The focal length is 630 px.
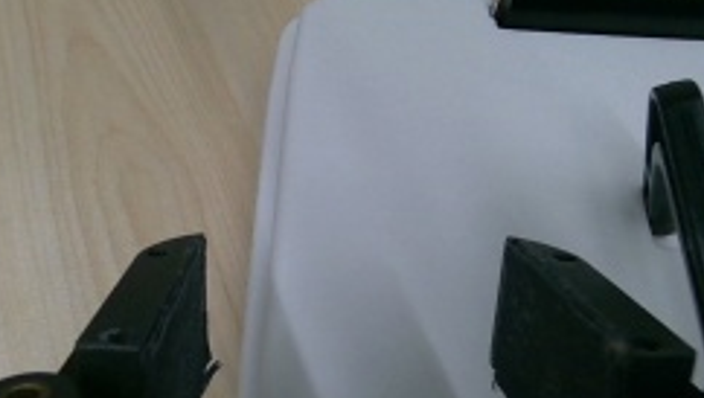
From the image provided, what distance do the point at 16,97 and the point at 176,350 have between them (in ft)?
0.437

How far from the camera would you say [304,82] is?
154 mm

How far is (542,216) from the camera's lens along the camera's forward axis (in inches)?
5.65

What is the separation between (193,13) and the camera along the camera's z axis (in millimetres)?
198

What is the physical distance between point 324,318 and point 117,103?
9.7cm

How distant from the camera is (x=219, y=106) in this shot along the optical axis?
182 millimetres

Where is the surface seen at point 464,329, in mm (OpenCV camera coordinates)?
(22, 27, 129)

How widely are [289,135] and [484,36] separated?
0.189ft

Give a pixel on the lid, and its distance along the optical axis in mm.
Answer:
(373,323), 128 mm

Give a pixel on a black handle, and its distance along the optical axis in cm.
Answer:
(699,228), 9.8 cm

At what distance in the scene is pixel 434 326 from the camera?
0.129 metres

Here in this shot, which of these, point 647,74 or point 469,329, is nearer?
point 469,329

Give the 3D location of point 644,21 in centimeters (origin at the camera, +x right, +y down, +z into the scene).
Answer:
(7.3, -4.4, 16.8)

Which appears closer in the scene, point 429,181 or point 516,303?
point 516,303

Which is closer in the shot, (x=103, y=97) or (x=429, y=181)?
(x=429, y=181)

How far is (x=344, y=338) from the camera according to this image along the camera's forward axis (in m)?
0.126

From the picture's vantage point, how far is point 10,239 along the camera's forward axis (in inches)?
6.16

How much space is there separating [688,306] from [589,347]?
0.225 feet

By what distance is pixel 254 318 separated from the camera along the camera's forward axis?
5.26 inches
